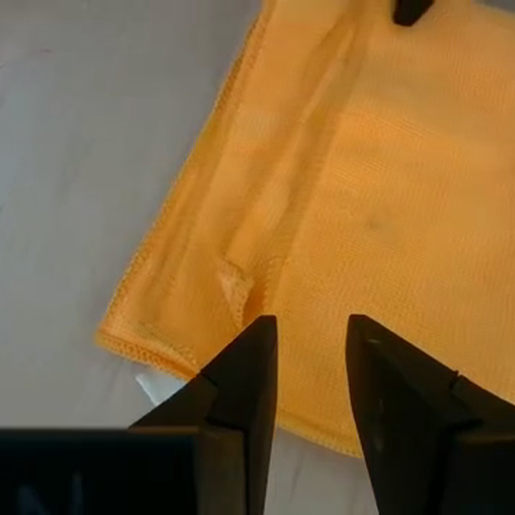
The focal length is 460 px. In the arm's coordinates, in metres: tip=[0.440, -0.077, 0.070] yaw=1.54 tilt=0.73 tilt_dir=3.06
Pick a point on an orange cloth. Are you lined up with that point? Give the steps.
Orange cloth: at (389, 195)
Where the gripper would land, going straight down: (288, 379)
Error right in the image ≈ 0.043 m
Error up in the image ≈ 0.074 m
Image right, in the arm's axes = (cos(yaw), sin(yaw)) = (cos(1.54), sin(1.54)) = (0.031, 1.000)
Image up, in the arm's axes = (-sin(yaw), cos(yaw)) = (-1.000, 0.031)
Move = error right × image right + error up × image up = 0.043 × (0.031, 1.000) + 0.074 × (-1.000, 0.031) = (-0.073, 0.045) m
Goal = tip + move = (0.440, -0.077) + (-0.073, 0.045) = (0.367, -0.032) m
Length of the move = √((-0.073)² + 0.045²) = 0.086 m
Lined up (within 0.02 m)? 0.086 ≥ 0.02, so no
